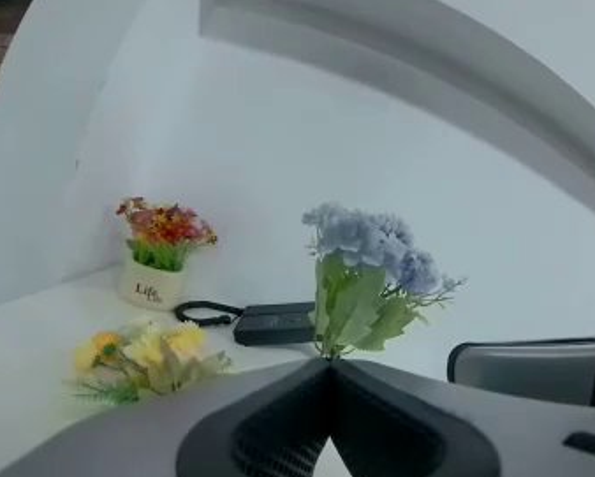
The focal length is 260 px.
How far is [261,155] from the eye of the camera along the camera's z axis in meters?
0.541

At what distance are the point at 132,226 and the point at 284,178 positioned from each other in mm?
298

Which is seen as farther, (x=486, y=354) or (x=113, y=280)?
(x=113, y=280)

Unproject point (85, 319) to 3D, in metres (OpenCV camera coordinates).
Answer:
(-0.330, 0.125, 0.352)

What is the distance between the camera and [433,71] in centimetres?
50.2

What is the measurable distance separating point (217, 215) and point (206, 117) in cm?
21.6

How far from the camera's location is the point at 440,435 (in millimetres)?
51

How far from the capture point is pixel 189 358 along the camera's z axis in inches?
10.17

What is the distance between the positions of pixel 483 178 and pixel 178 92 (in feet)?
2.389

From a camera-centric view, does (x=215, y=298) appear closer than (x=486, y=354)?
No

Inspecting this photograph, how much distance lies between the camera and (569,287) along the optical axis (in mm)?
535

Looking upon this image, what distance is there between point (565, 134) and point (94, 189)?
1127 mm

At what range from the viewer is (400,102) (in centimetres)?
51.6

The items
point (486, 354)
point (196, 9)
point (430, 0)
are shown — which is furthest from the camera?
point (196, 9)

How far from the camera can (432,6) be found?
360 millimetres

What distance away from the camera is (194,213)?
0.523 m

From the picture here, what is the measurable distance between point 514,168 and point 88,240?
951 millimetres

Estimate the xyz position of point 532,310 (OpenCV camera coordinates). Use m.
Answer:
(0.629, 0.203, 0.547)

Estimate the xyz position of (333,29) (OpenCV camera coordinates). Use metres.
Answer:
(0.072, -0.477, 0.503)

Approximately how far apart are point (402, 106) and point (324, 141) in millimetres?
193

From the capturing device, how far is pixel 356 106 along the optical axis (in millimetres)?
521

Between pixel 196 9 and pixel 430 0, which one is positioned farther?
pixel 196 9

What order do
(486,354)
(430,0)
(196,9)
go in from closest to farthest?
(486,354) → (430,0) → (196,9)
